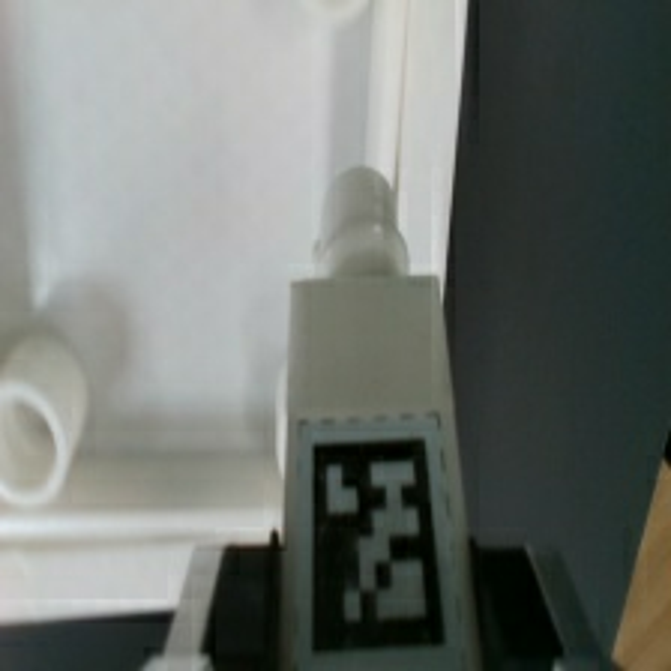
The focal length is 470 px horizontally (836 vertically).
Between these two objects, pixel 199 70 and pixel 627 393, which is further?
pixel 627 393

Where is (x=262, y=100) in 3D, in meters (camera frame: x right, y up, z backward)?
(-0.031, 0.051, -0.186)

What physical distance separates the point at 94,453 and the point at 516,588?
193 mm

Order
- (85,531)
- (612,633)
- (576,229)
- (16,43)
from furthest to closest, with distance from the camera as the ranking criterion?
(612,633)
(576,229)
(85,531)
(16,43)

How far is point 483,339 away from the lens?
0.227 m

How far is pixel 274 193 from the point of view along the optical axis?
0.195 m

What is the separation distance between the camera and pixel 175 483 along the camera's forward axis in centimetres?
20.5

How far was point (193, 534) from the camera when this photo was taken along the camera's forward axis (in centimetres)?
20.0

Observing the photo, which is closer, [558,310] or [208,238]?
[208,238]

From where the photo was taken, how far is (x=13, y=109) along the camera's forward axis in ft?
0.575

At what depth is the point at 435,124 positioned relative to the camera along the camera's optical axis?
0.171 metres

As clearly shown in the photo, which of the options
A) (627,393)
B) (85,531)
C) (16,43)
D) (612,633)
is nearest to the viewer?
(16,43)

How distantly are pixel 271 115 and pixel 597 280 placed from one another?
159 mm

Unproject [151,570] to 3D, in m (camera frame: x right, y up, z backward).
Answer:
(-0.081, -0.058, -0.204)

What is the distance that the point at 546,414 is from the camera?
0.242 meters

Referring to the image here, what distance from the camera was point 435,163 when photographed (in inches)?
6.89

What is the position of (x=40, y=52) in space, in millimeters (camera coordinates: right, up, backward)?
(-109, 57, -172)

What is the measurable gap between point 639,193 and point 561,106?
0.049m

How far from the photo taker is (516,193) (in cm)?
21.0

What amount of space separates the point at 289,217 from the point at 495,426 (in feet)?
0.399

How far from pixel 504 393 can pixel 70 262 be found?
0.651 feet

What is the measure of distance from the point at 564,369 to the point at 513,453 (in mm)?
34
